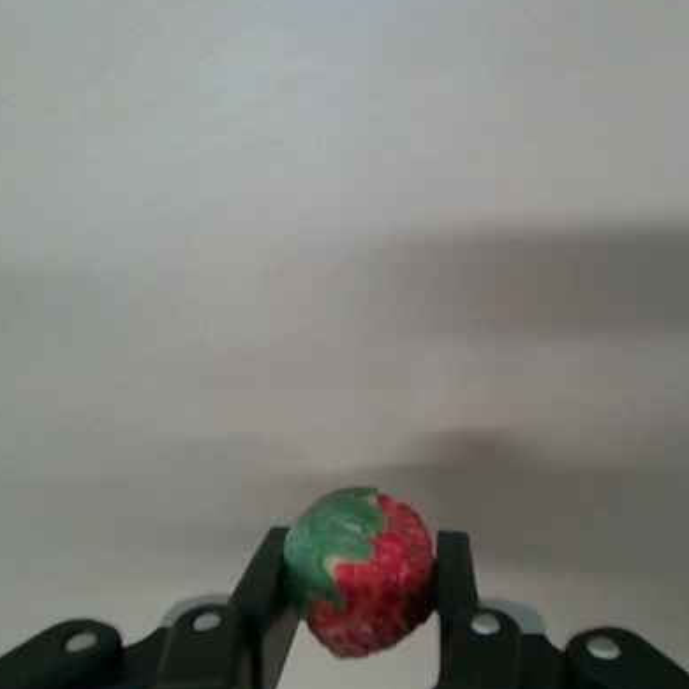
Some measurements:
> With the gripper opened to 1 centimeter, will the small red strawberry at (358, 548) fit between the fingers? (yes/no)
no
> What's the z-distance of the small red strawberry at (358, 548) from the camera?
about 13.0 centimeters
